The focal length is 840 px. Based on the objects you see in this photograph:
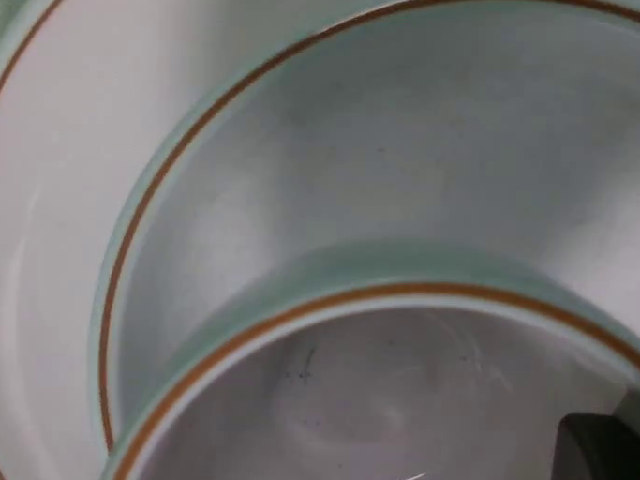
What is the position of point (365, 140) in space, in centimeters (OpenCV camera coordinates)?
(0.9, -1.9, 16.3)

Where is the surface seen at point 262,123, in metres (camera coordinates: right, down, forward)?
(-0.011, -0.023, 0.165)

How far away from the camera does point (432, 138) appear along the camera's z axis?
0.531 ft

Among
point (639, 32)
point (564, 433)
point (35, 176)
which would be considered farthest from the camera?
point (35, 176)

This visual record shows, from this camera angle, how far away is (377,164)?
0.539 ft

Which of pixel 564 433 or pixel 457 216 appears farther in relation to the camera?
pixel 457 216

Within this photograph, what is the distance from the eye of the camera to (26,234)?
17.2 cm

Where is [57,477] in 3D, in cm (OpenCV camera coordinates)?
(-5.6, 5.1, 17.9)

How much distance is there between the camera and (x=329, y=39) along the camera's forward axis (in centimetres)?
15.8

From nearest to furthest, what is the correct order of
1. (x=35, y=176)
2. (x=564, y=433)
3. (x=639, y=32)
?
(x=564, y=433)
(x=639, y=32)
(x=35, y=176)

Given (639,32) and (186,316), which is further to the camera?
(186,316)

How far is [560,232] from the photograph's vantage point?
0.164 meters

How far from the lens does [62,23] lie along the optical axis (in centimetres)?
16.5

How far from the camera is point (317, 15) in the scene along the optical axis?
163mm

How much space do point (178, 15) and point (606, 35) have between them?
78 millimetres

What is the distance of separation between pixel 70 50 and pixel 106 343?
0.194 ft

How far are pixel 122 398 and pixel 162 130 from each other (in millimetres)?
56

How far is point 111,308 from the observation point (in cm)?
17.2

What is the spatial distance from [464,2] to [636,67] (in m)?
0.032

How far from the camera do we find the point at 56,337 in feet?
0.578

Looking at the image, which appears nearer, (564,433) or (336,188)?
(564,433)

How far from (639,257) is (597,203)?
0.044 ft
